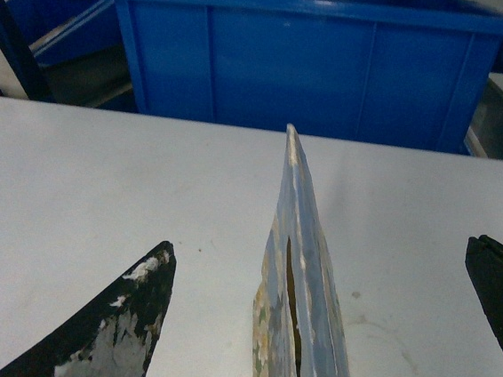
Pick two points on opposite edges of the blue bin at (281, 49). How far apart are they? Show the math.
Physical size ≈ 43.5 cm
Endpoints: (122, 29), (487, 75)
Size in pixels = √((487 - 122)² + (75 - 29)²) = 368 px
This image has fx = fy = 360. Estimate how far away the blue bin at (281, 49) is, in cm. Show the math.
Distance from the camera = focal length · physical size / size in pixels = 360 · 43.5 / 368 = 42.6 cm
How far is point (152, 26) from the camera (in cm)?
43.3
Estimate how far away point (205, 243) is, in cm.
29.2
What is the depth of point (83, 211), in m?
0.32
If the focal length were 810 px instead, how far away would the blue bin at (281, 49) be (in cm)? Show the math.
Distance from the camera = focal length · physical size / size in pixels = 810 · 43.5 / 368 = 95.7 cm
